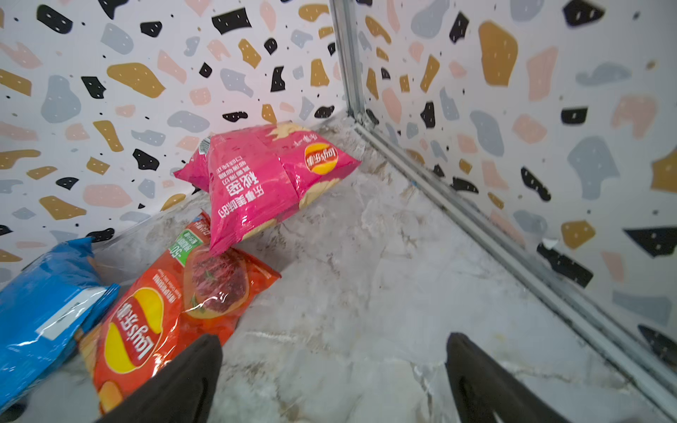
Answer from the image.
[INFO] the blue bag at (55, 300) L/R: Left
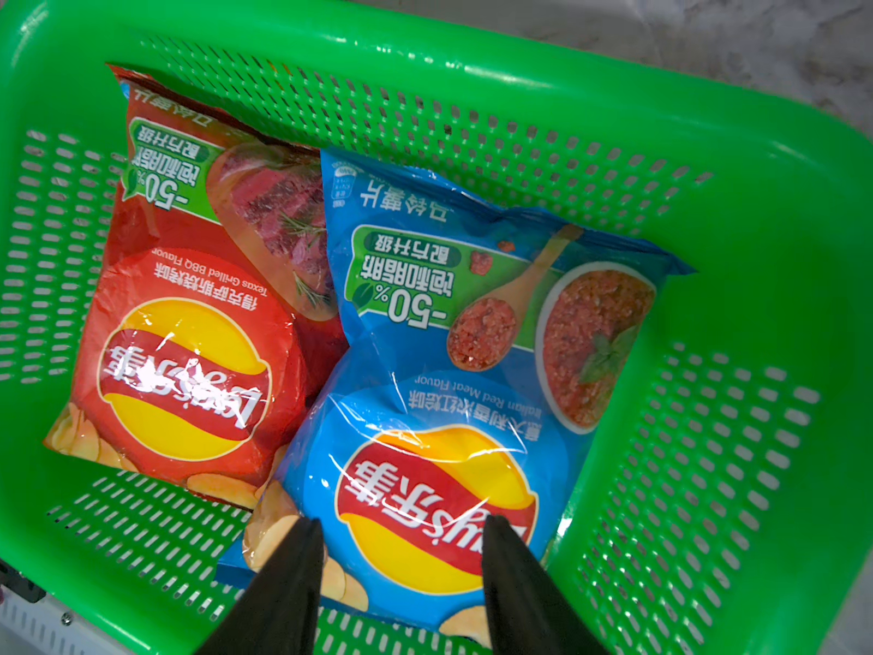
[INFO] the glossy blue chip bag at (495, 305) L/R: Right
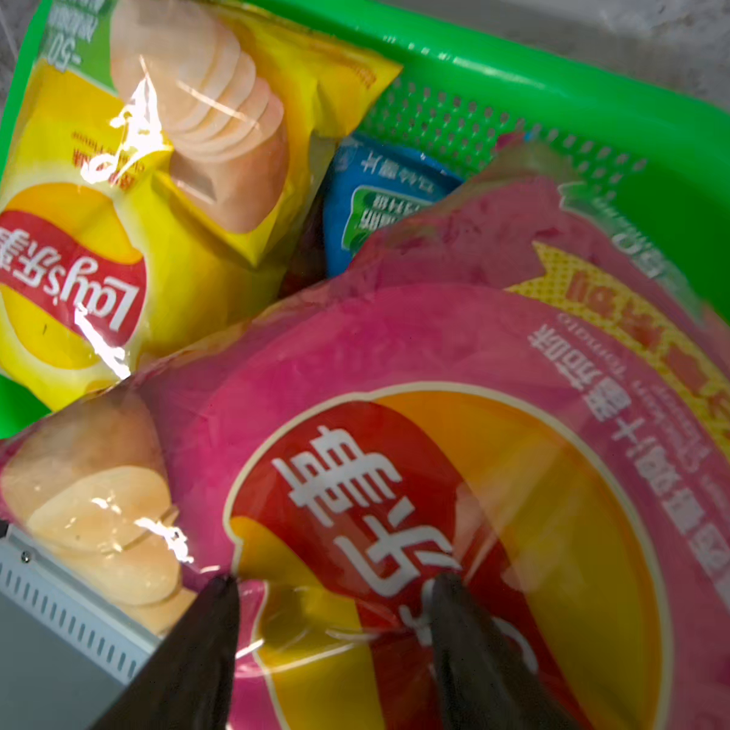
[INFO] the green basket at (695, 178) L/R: Right
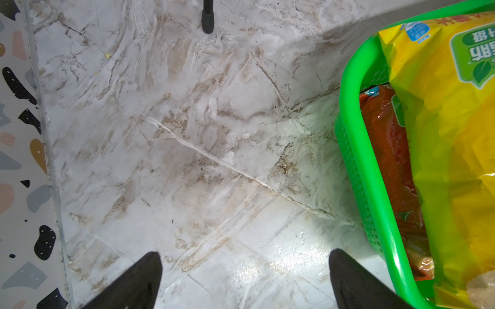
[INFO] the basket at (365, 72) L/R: Right
